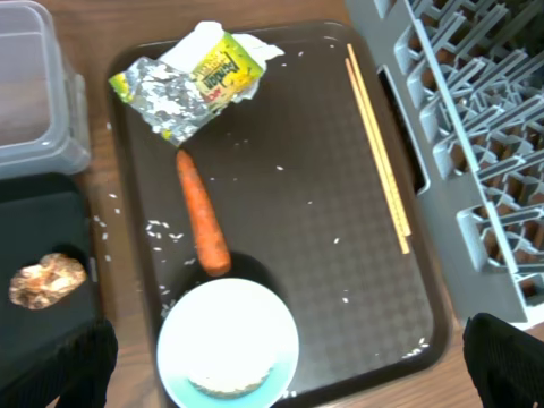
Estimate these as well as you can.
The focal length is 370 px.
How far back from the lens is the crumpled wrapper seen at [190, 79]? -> 398 mm
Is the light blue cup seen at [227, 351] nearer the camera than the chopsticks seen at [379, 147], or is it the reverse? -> the light blue cup
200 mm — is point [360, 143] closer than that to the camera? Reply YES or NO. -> NO
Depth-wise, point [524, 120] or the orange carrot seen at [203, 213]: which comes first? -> the orange carrot seen at [203, 213]
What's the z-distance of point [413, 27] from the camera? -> 359 mm
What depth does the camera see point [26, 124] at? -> 389 mm
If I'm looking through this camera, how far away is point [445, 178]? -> 363 mm
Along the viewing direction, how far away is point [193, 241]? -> 381 mm
